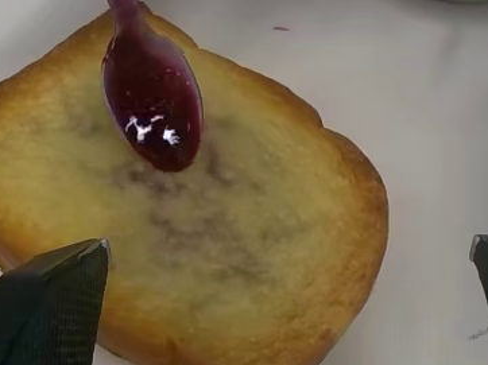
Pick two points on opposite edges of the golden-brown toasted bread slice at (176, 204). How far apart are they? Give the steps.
Real size ≈ 13.6 cm
Opposite edges: (6, 80), (346, 327)
Apparent size = √((346 - 6)² + (327 - 80)²) = 420 px
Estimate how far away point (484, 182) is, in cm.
21.2
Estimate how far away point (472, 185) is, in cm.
21.0
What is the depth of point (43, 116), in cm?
17.2
